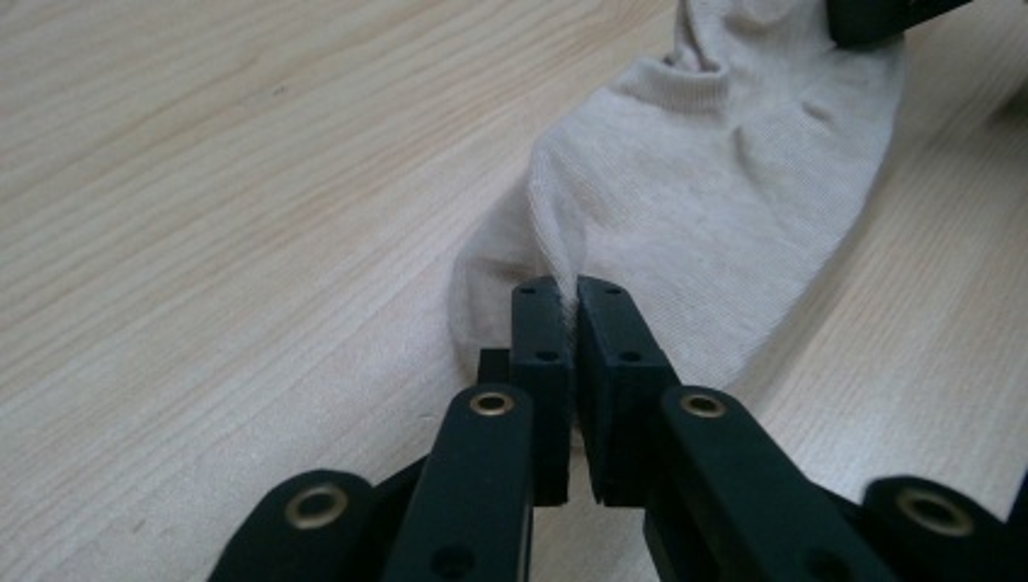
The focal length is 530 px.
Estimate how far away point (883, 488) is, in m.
0.059
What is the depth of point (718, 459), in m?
0.061
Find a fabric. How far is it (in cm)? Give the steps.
Position in the image: (689, 192)
Endpoints: (564, 122), (803, 288)
Size in the image = √((803 − 564)² + (288 − 122)²) = 291 px
Actual size ≈ 8.5 cm
Distance from the camera = focal length × actual size / size in the image = 530 × 8.5 / 291 = 15.5 cm
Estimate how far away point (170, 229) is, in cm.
15.8
